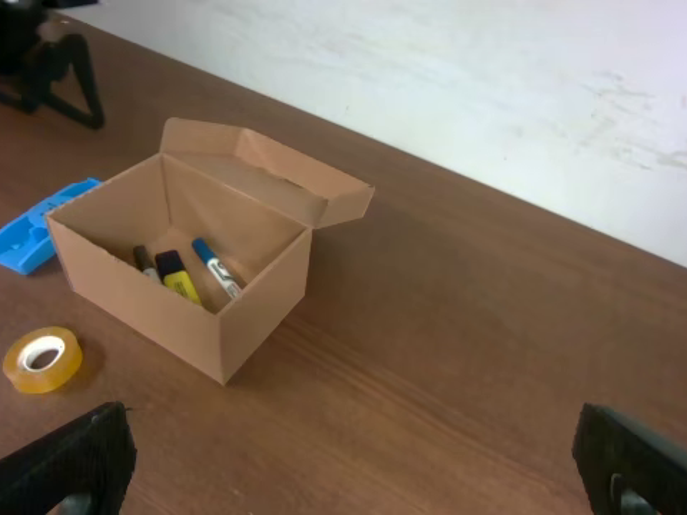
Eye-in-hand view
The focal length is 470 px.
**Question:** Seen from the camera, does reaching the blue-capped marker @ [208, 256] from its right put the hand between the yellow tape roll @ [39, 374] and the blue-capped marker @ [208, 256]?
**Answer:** no

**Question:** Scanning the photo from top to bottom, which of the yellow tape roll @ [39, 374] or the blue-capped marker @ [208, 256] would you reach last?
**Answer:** the yellow tape roll

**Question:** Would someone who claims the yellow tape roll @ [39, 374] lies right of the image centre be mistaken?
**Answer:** yes

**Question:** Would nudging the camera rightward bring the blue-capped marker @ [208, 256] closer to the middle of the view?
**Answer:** no

